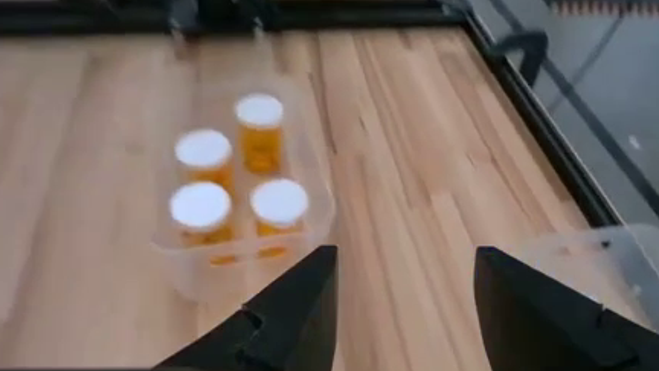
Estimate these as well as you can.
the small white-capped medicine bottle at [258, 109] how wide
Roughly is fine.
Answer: Approximately 4 cm.
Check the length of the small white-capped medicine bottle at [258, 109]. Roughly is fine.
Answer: Approximately 8 cm.
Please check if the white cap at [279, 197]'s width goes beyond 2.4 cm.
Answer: Yep.
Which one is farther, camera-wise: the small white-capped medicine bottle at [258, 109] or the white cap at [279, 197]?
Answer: The small white-capped medicine bottle.
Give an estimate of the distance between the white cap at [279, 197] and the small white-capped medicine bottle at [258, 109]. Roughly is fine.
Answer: Approximately 11 cm.
